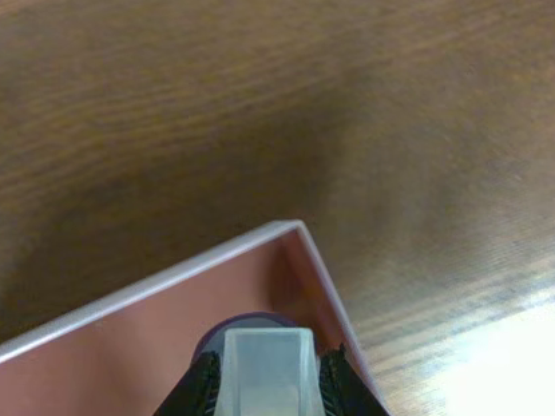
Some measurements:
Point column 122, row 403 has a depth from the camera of 241 mm.
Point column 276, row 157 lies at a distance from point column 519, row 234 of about 161 mm.
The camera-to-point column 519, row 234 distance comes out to 273 mm.
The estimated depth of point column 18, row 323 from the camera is 239 mm.
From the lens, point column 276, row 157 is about 259 mm away.
